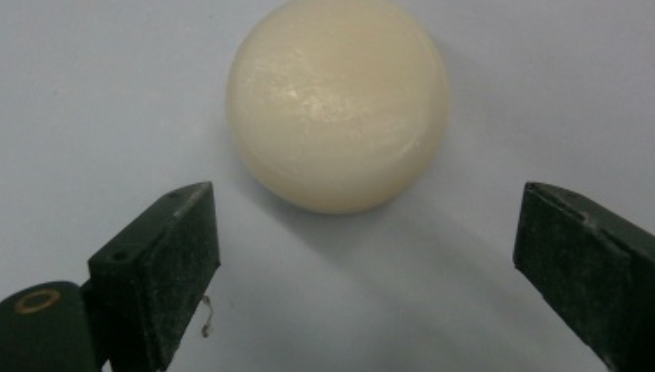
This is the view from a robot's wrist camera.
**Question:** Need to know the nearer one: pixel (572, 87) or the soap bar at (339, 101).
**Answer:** the soap bar at (339, 101)

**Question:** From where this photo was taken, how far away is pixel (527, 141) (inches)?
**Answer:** 5.1 inches

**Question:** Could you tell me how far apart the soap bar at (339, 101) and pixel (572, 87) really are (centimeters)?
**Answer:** 9.1 centimeters

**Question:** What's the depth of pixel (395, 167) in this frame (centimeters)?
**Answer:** 10.0 centimeters

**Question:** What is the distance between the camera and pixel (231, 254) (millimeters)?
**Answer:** 132 millimeters

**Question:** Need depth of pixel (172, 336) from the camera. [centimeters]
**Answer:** 7.4 centimeters

